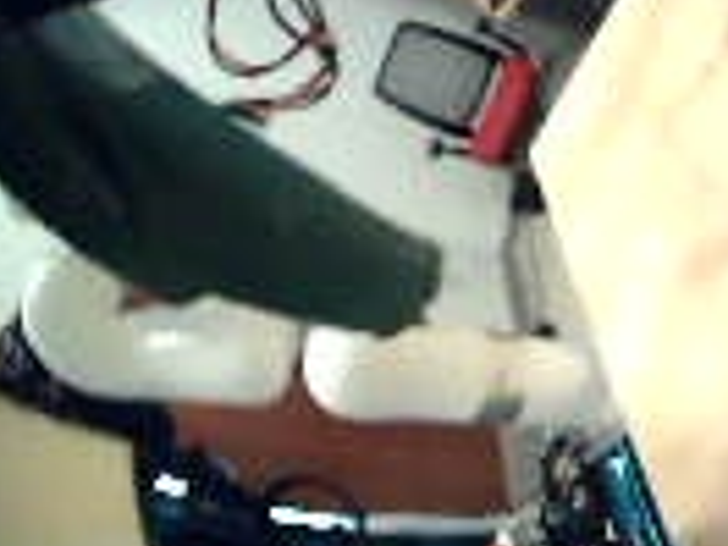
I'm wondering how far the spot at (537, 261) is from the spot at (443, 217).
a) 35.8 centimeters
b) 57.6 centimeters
b
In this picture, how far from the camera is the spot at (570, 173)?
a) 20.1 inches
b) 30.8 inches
a
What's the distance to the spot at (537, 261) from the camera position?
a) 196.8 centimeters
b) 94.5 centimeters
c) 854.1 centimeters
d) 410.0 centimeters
a
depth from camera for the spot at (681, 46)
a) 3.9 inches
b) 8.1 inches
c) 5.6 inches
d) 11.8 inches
d
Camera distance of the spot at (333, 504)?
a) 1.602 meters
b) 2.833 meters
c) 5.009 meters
a
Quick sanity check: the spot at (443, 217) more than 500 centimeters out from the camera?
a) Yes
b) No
b
